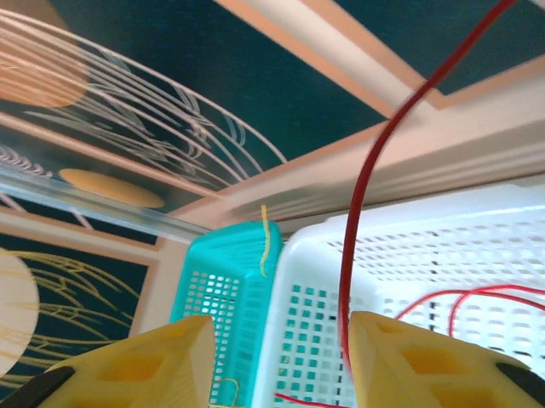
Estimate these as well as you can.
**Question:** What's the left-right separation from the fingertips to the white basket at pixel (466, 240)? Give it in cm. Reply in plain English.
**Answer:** Measured left/right from the fingertips, the white basket at pixel (466, 240) sits 12.2cm to the right.

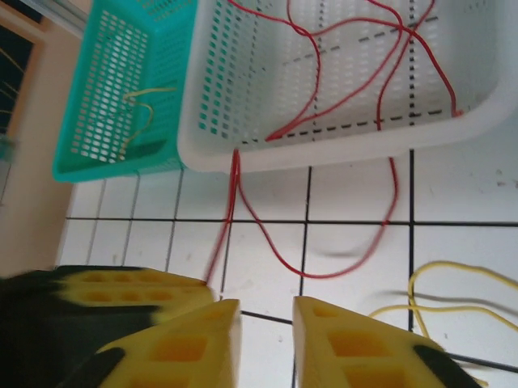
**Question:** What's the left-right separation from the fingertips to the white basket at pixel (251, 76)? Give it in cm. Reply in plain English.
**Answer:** Measured left/right from the fingertips, the white basket at pixel (251, 76) sits 1.2cm to the left.

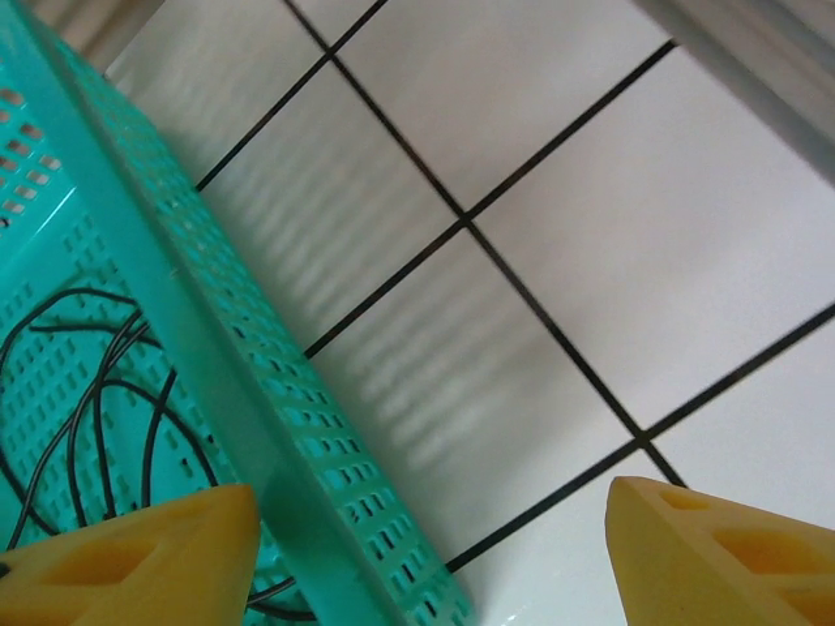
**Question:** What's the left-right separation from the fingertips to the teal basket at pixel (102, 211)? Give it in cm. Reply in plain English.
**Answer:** Measured left/right from the fingertips, the teal basket at pixel (102, 211) sits 8.4cm to the left.

